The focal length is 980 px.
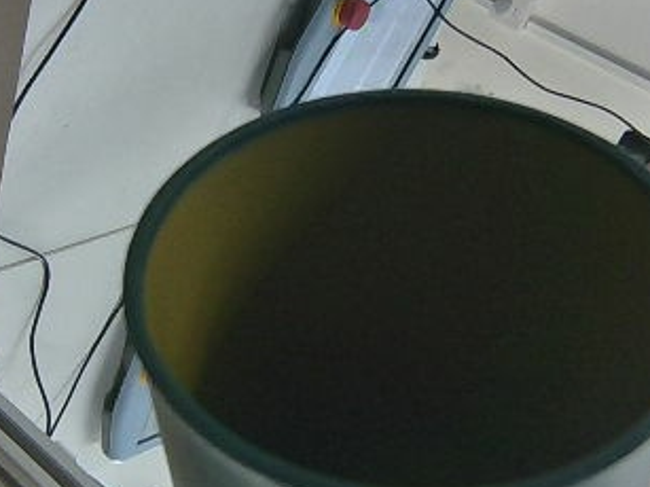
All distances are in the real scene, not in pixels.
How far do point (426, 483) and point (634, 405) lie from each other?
60 mm

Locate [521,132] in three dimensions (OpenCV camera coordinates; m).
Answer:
(0.030, -0.017, 0.151)

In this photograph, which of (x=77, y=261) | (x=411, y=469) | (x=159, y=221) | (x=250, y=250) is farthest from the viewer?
(x=77, y=261)

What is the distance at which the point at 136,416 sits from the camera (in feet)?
3.241

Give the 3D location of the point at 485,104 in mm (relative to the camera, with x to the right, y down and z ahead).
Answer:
(25, -21, 151)

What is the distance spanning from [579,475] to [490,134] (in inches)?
2.49

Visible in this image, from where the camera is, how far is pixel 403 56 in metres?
1.033

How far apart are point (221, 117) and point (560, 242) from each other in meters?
0.749

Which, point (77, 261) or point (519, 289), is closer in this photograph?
point (519, 289)

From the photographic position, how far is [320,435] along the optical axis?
0.626ft

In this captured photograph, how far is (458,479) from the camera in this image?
7.54 inches

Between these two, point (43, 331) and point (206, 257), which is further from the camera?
point (43, 331)

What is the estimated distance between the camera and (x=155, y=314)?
0.463 feet

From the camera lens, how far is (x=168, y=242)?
0.142 metres

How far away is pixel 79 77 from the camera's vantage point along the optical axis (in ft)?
2.339

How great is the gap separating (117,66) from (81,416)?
38.8 cm

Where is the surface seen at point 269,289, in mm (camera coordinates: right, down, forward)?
(-9, 8, 169)

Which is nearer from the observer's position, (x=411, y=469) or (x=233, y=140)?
(x=233, y=140)

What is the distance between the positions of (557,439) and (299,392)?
48 mm

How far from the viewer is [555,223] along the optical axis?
15.5cm

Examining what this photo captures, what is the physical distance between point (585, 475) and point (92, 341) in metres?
0.846

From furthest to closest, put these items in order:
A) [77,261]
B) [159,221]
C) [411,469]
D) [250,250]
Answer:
1. [77,261]
2. [411,469]
3. [250,250]
4. [159,221]

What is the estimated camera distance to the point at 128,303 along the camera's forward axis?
0.430 ft
